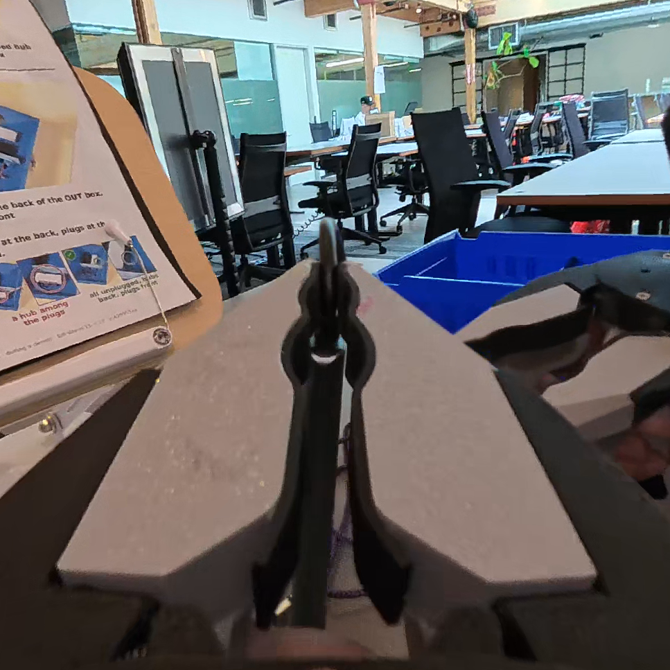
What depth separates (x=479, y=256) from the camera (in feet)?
2.218

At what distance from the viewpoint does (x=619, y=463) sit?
275 mm

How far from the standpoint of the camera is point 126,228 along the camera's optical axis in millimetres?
397

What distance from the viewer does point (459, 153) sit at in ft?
8.404

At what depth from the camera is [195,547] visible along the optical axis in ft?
0.222

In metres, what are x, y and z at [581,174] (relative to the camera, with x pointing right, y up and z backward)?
(0.986, 0.644, -2.204)

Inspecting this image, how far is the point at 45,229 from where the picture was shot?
1.174 feet

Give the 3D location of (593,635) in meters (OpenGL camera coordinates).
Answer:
(0.027, -0.032, -0.060)

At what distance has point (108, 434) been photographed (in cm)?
8.3

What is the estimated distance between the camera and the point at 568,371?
0.291 metres

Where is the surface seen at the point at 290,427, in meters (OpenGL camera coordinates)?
(-0.006, -0.014, -0.084)

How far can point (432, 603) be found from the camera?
0.070m
